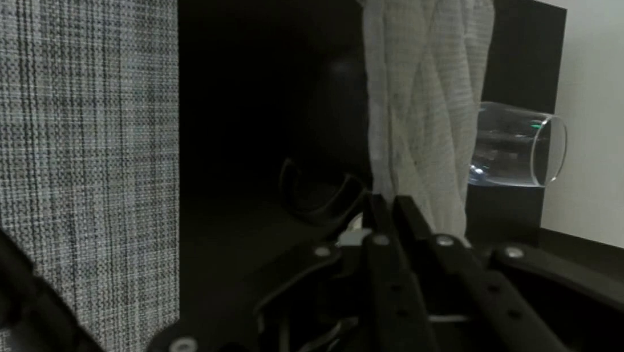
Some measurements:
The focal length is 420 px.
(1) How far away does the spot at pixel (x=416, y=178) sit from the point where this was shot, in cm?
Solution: 17.1
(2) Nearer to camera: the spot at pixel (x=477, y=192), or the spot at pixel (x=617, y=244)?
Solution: spot at pixel (x=477, y=192)
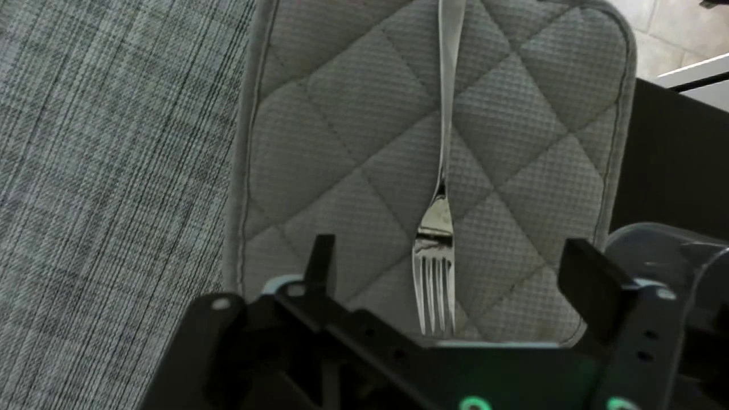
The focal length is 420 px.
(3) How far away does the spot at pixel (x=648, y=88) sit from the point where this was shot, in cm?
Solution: 35.1
